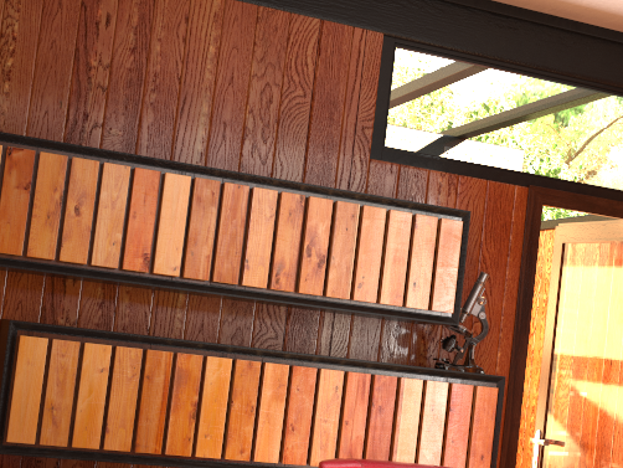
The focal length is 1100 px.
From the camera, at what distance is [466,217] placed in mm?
3729

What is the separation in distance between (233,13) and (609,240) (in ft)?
6.38

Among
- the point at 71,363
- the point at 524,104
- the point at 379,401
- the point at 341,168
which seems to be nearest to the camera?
the point at 71,363

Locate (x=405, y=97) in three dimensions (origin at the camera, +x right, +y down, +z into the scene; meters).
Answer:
(0.34, -0.49, 4.03)

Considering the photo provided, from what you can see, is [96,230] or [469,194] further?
[469,194]

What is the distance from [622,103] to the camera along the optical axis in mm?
4347

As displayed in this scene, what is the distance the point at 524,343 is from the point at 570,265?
0.91 meters

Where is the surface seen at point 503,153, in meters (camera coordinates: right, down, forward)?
(0.72, -0.30, 4.15)

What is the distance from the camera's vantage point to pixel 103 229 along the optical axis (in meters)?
3.29

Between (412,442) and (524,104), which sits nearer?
(412,442)

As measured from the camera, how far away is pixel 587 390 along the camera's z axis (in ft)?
15.4

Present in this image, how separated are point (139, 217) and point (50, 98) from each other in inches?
22.1

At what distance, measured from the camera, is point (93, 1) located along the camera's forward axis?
3637mm

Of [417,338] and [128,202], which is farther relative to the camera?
[417,338]

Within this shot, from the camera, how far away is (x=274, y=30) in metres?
3.85

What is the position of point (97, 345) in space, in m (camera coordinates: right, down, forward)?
(-0.64, 0.33, 3.26)

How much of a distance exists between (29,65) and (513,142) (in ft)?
5.86

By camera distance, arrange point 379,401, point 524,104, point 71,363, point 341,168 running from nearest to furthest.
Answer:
point 71,363 → point 379,401 → point 341,168 → point 524,104

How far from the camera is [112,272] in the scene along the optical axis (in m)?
3.32

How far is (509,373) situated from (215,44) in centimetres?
161

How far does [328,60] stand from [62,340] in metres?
1.40

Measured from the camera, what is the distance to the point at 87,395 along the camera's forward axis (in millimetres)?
3238

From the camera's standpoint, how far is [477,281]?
383 cm
